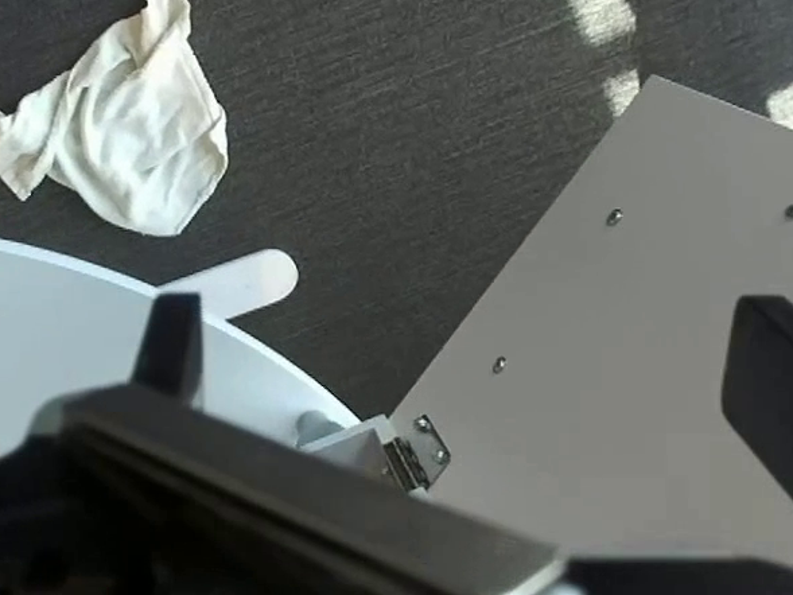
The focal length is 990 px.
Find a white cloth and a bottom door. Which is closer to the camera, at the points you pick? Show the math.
White cloth: pixel (139, 124), depth: about 133.6 cm
Bottom door: pixel (629, 335), depth: about 46.9 cm
Depths: 46.9 < 133.6
Closer to the camera: bottom door
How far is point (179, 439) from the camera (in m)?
0.104
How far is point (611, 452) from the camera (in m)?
0.447
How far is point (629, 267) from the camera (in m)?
0.492
